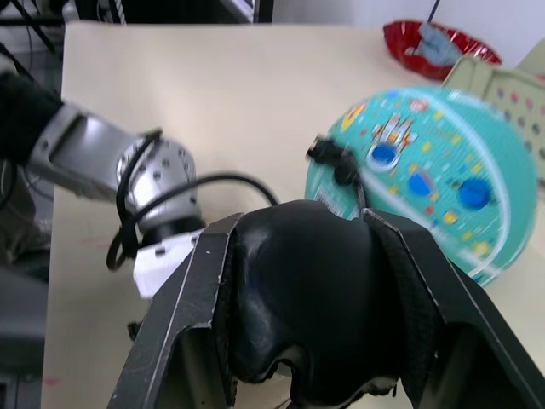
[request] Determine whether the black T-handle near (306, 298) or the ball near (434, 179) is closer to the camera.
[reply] The black T-handle.
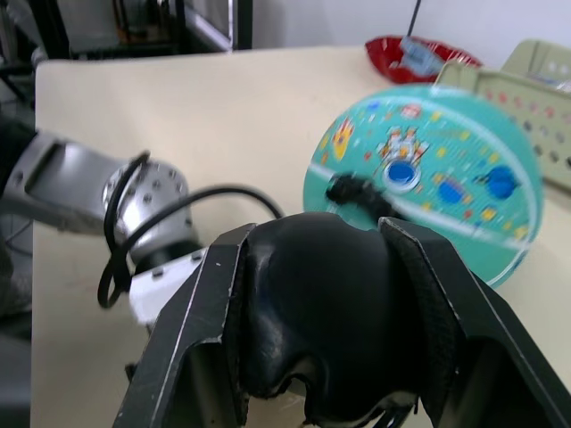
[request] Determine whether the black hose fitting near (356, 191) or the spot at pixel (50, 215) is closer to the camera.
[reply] The black hose fitting near (356, 191).
